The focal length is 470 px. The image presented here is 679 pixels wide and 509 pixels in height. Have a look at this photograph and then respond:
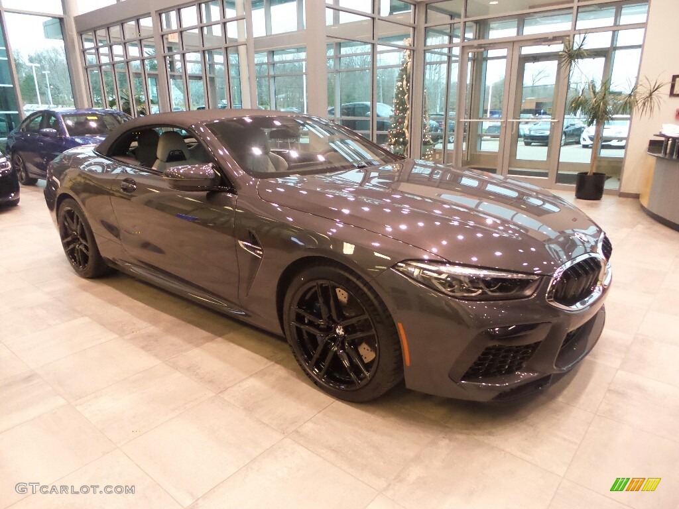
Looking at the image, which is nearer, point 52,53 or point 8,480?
point 8,480

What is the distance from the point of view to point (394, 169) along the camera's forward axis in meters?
2.69

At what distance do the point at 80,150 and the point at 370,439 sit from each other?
10.6 feet

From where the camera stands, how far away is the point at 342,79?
8.97 meters

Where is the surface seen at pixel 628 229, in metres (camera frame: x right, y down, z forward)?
(3.19, -0.27, 5.21)

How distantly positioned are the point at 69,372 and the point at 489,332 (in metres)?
2.08

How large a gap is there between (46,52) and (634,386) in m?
14.9

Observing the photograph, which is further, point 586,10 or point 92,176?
point 586,10

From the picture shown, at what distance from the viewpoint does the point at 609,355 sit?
2.51 m

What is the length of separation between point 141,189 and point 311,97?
486 cm

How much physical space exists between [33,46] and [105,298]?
466 inches

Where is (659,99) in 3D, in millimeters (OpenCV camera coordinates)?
(4546, -2209, 6691)

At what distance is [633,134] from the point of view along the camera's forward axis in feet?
23.0

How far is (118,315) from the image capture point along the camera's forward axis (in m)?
3.05

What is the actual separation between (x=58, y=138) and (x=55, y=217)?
13.3ft

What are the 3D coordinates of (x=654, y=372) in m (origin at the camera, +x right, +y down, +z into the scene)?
(1.57, 0.59, 2.35)

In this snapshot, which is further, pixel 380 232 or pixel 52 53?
pixel 52 53

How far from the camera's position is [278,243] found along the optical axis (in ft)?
6.86

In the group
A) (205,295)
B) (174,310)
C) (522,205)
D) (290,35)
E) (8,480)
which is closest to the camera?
(8,480)

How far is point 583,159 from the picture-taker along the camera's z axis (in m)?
8.04

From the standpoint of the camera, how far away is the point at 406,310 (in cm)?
172

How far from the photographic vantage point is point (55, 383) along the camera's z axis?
2.30 meters

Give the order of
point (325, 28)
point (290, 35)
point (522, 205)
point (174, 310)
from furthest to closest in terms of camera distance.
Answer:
point (290, 35) > point (325, 28) > point (174, 310) > point (522, 205)
